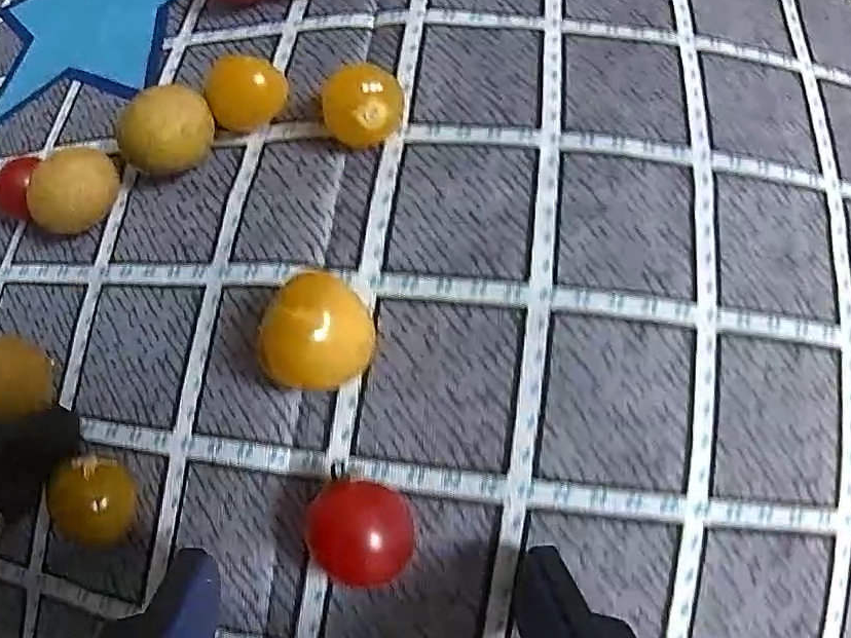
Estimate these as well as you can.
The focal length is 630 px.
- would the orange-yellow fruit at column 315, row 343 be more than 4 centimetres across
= no
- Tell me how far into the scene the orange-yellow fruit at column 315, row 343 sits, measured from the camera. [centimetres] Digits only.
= 12.2
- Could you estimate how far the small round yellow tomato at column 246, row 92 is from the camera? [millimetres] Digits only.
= 146
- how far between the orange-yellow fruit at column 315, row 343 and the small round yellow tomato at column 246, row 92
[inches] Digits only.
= 2.9
